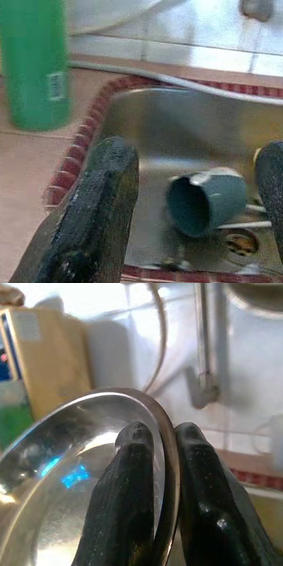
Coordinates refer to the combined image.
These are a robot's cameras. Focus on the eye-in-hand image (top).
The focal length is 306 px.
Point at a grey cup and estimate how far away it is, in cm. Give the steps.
Pixel: (207, 199)
Edge pixels: (169, 211), (244, 194)
Span in pixels = √((244 − 169)² + (211 − 194)²) = 77 px
Actual span ≈ 10.8 cm
Distance = focal length × actual span / span in pixels = 306 × 10.8 / 77 = 42.9 cm
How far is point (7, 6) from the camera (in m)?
0.24
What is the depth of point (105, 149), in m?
0.10
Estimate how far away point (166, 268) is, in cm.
37.4
